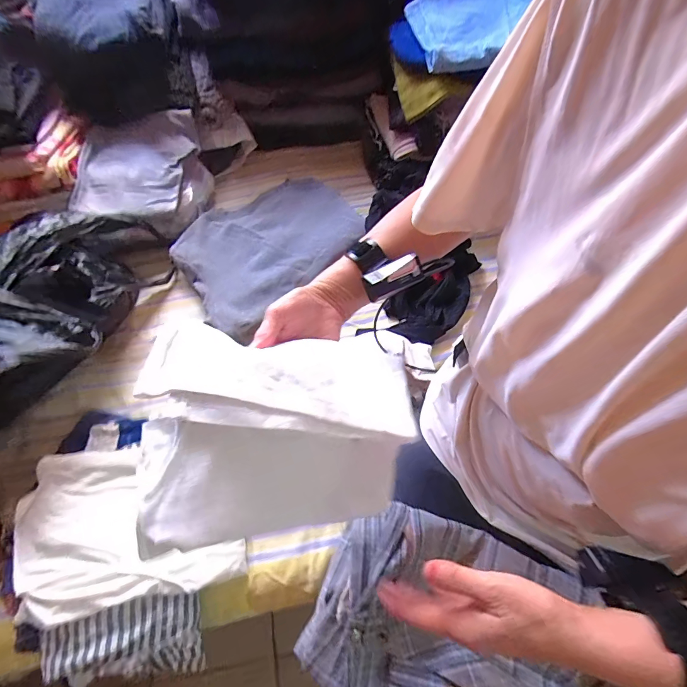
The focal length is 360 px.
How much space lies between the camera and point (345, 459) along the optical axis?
31.9cm

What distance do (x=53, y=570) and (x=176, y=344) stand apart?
0.414m

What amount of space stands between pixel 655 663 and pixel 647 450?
0.484 feet

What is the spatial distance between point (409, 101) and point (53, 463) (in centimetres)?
95.8

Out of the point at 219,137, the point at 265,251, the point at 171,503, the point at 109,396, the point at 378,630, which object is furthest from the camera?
the point at 219,137

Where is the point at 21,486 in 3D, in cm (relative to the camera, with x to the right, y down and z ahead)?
(-55.5, 24.7, 61.3)

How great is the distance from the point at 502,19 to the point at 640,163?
79.3cm

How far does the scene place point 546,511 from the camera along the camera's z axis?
0.405m

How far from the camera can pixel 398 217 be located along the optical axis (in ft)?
1.462

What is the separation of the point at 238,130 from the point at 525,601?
1.091 metres

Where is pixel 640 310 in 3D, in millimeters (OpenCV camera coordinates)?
(185, -21, 221)

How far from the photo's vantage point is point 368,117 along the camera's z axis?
0.983 meters

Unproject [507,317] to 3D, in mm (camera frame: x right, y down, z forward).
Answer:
(153, -24, 333)

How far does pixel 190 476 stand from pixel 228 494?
32mm

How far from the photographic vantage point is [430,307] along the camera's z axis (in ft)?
2.345

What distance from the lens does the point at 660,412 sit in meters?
0.231

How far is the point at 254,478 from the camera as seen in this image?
0.282 m

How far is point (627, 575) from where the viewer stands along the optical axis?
11.90 inches

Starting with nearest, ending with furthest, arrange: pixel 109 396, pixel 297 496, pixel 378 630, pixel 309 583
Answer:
pixel 297 496
pixel 378 630
pixel 309 583
pixel 109 396

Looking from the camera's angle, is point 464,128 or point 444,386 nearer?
point 464,128

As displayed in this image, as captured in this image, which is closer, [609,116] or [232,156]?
[609,116]

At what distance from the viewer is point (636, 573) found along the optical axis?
0.997 ft
